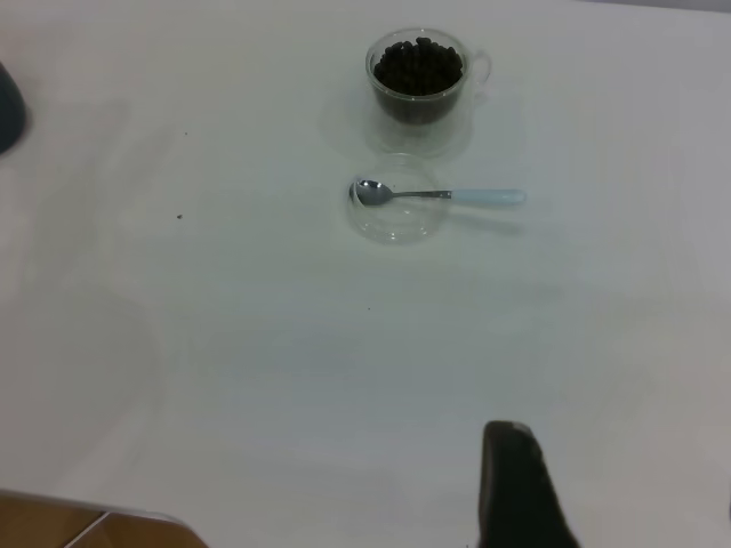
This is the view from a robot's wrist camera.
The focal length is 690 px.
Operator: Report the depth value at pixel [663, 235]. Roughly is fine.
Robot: 22 inches
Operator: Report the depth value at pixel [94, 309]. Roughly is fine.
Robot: 22 inches
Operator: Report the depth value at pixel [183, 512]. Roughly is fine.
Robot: 18 inches
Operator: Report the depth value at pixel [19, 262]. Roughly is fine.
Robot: 23 inches
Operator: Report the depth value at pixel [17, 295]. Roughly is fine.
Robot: 22 inches
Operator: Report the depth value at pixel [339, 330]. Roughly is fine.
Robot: 21 inches
